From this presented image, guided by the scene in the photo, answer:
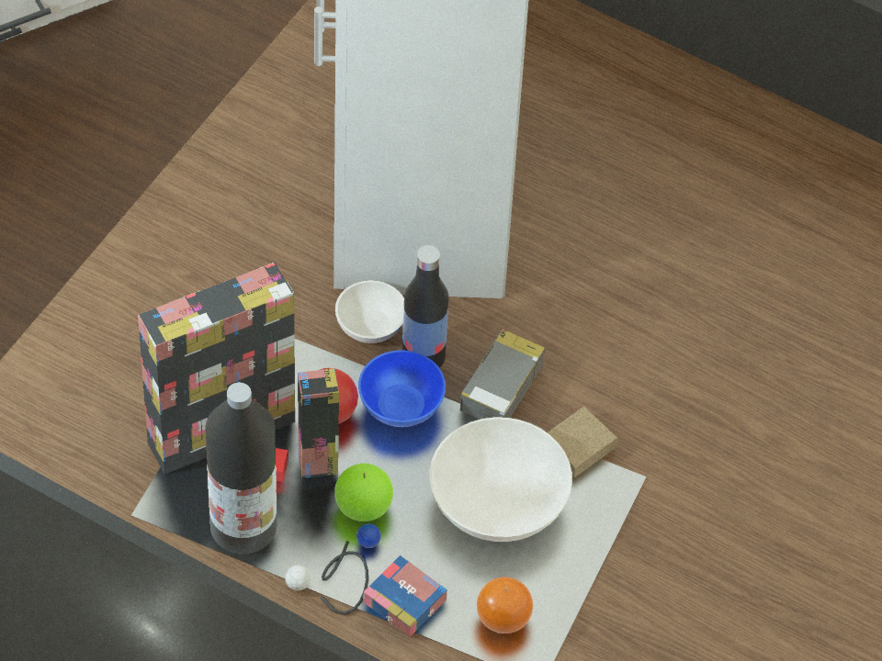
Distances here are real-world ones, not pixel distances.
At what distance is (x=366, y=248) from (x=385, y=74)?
0.369 meters

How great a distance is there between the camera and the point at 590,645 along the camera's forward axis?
163.46 inches

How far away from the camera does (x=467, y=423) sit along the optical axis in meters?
4.275

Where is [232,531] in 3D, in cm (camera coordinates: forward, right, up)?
(417.1, -27.1, -26.1)

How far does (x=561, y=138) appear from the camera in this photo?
4.646 meters

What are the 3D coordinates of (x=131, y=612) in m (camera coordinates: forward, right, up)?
(3.754, -0.362, -0.331)

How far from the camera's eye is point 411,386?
14.346 feet

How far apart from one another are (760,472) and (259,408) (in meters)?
0.726

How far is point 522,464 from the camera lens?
169.17 inches

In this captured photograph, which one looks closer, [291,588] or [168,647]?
[168,647]

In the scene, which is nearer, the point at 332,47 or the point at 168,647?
the point at 168,647

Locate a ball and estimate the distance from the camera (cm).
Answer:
(368, 535), 420.2 cm

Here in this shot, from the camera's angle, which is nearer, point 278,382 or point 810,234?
point 278,382

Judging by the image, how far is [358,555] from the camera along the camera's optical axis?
13.825 ft

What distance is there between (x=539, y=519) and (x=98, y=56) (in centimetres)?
183.2

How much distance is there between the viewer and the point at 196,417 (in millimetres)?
4212

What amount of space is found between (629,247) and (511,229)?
17.0cm

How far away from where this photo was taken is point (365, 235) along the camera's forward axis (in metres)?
4.364
